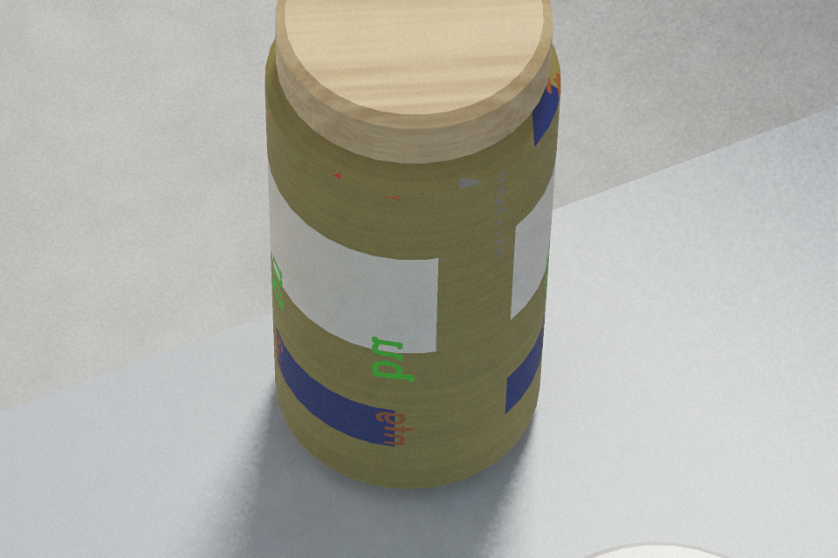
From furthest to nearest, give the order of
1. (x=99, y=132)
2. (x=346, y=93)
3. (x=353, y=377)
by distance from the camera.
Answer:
(x=99, y=132) > (x=353, y=377) > (x=346, y=93)

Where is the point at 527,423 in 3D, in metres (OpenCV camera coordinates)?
(0.025, 0.033, 0.807)

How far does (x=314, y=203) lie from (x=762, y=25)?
0.657 feet

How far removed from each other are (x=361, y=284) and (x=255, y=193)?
0.12 m

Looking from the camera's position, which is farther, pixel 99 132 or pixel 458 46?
pixel 99 132

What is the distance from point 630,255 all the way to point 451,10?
0.15 meters

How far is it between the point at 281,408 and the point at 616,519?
0.261 ft

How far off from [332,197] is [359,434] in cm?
8.2

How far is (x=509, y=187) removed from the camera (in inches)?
28.37

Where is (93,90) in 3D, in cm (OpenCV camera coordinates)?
(-7.9, -4.6, 87.3)

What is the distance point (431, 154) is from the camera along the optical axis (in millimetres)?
705

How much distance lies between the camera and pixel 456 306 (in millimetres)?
744

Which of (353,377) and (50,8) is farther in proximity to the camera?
(50,8)

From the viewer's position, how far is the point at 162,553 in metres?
0.79

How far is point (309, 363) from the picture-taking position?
774 millimetres

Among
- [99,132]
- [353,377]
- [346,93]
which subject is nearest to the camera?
[346,93]

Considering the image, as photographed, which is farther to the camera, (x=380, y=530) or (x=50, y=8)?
(x=50, y=8)

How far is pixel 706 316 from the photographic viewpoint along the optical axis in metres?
0.83

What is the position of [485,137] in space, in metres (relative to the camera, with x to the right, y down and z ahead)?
(0.013, -0.028, 0.706)

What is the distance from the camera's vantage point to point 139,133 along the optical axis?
2.839ft

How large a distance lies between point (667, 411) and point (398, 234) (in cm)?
12.1

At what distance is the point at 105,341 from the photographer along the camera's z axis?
829 millimetres

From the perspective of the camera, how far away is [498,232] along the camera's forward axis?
0.73 metres
